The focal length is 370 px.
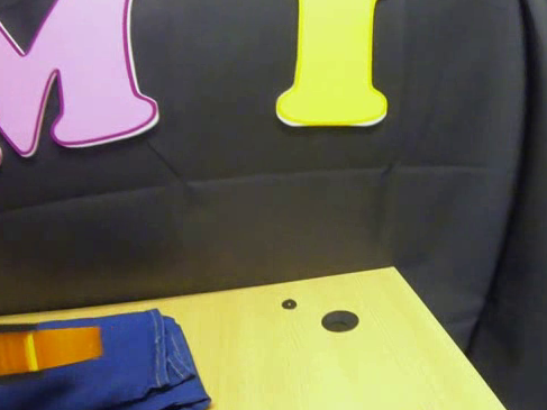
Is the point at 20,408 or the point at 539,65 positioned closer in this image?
the point at 20,408

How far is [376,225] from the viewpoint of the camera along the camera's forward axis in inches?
23.19

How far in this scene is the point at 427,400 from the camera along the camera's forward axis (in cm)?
32.4

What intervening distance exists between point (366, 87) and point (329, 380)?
45.0cm

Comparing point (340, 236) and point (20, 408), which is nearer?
point (20, 408)

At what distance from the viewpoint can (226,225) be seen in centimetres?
55.9

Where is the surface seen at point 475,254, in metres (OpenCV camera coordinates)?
(0.396, 0.096, 0.622)

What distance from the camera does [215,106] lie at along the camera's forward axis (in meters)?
0.470

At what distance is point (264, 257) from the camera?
0.598 metres

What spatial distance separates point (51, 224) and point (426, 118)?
61.6cm

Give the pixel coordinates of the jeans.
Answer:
[117,390]

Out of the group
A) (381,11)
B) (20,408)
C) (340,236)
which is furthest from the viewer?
(340,236)

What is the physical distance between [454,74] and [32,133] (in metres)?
0.626

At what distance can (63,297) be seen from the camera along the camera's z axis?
1.905ft

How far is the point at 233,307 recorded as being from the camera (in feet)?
1.878

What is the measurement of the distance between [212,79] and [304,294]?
0.411m

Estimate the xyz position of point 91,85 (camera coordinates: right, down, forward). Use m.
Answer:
(-0.247, -0.196, 0.424)

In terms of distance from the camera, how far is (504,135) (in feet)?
1.728
